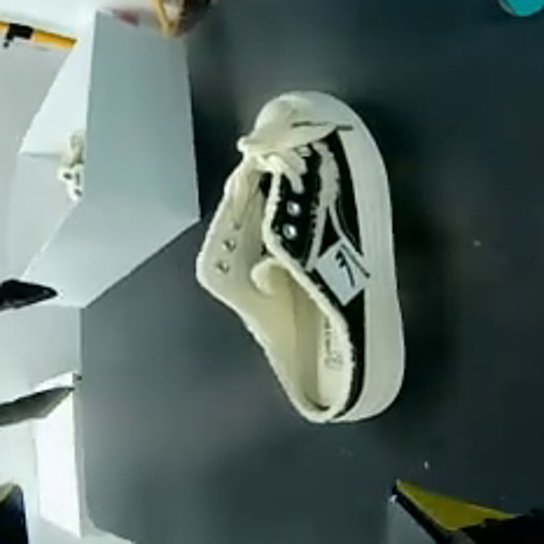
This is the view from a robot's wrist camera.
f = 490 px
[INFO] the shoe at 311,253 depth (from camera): 29.6 cm
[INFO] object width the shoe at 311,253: 13.7 cm
